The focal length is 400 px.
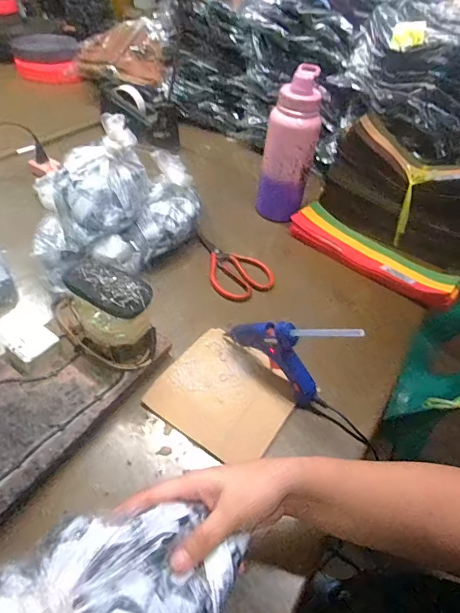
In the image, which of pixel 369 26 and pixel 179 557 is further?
pixel 369 26

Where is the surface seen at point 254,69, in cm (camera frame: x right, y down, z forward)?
(5.6, -54.6, 91.7)

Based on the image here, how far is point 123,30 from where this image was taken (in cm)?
113.1

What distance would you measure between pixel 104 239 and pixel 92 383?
0.240 meters

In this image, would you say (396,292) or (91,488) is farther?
(396,292)

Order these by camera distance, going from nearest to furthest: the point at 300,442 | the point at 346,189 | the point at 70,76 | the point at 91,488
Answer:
the point at 91,488 < the point at 300,442 < the point at 346,189 < the point at 70,76

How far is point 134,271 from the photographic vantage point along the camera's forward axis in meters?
0.632

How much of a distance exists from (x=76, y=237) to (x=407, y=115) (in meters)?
0.616

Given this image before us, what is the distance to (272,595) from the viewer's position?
0.380m

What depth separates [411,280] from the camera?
68.3 centimetres

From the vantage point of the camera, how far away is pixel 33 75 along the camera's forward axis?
1.264 m

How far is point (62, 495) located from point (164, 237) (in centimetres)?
39.2

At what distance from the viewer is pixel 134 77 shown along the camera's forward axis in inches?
41.46

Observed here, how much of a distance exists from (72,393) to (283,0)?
32.75 inches

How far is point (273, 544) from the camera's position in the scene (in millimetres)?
400

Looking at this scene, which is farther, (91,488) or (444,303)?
(444,303)

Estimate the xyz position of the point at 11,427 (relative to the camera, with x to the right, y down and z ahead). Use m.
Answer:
(-0.233, 0.129, 0.437)

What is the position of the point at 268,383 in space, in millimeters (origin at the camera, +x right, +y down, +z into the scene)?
(50, 101, 534)

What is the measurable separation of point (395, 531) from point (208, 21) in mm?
1039

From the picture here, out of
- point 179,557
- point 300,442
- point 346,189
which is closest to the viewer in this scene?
point 179,557

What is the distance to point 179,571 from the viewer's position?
297mm

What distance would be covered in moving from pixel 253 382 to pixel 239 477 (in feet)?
0.639

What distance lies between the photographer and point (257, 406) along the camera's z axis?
50.8 cm
